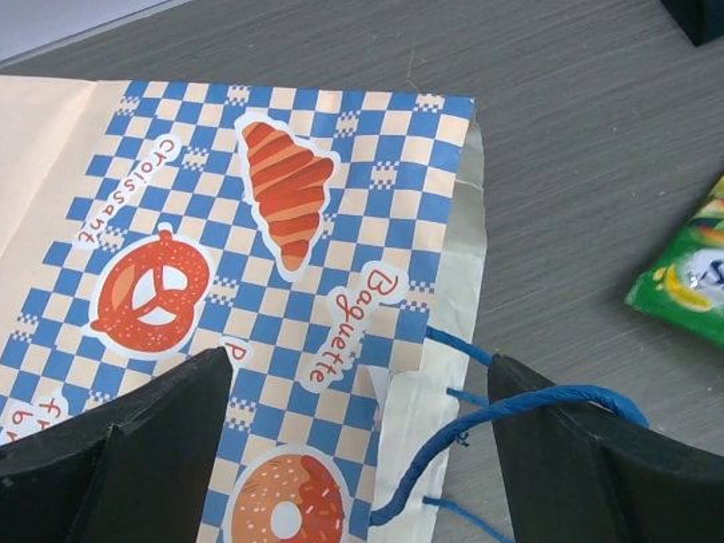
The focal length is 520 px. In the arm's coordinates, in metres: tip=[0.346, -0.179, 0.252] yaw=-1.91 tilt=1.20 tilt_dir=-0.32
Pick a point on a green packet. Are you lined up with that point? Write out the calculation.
Green packet: at (720, 281)
Going straight down, the gripper lands at: (364, 382)
Gap right in the image: about 0.229 m
Gap up in the image: about 0.090 m
Image right, in the arm's axes = (cos(yaw), sin(yaw)) = (cos(-1.91), sin(-1.91)) = (-0.333, -0.943)
Image up, in the arm's axes = (-sin(yaw), cos(yaw)) = (0.943, -0.333)
Move = gap right * image right + gap up * image up = 0.229 * (-0.333, -0.943) + 0.090 * (0.943, -0.333) = (0.009, -0.246) m
Goal = tip + move = (0.346, -0.179) + (0.009, -0.246) = (0.355, -0.425) m
Distance to move = sqrt(0.009^2 + (-0.246)^2) = 0.246 m
Lined up (within 0.02 m)? 0.246 >= 0.02, so no
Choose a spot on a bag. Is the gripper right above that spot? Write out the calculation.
Bag: at (136, 226)
Going straight down, the gripper lands at: (364, 382)
Gap right in the image: about -0.099 m
Gap up in the image: about 0.069 m
Image right, in the arm's axes = (cos(yaw), sin(yaw)) = (cos(-1.91), sin(-1.91)) = (-0.333, -0.943)
Image up, in the arm's axes = (-sin(yaw), cos(yaw)) = (0.943, -0.333)
Move = gap right * image right + gap up * image up = -0.099 * (-0.333, -0.943) + 0.069 * (0.943, -0.333) = (0.098, 0.070) m
Goal = tip + move = (0.346, -0.179) + (0.098, 0.070) = (0.444, -0.109) m
Distance to move = sqrt(0.098^2 + 0.070^2) = 0.120 m
Lined up (within 0.02 m)? 0.120 >= 0.02, so no
